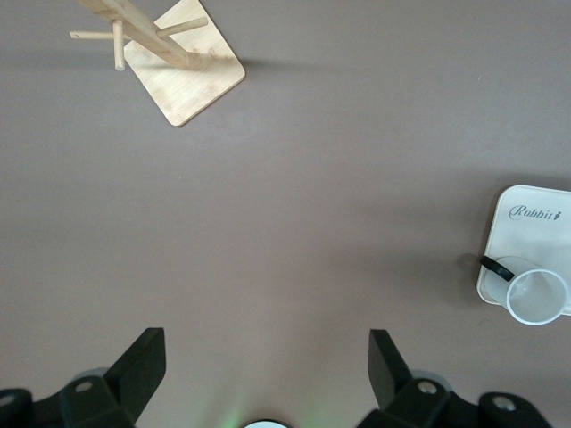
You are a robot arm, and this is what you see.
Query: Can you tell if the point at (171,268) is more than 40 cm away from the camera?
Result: Yes.
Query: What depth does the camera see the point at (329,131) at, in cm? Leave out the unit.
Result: 60.1
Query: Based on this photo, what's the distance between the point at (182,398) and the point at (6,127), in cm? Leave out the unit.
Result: 61.9
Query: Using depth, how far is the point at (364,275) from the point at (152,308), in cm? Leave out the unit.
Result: 41.5
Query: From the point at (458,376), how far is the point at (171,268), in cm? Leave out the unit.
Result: 59.2
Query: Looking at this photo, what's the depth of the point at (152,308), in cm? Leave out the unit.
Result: 67.5
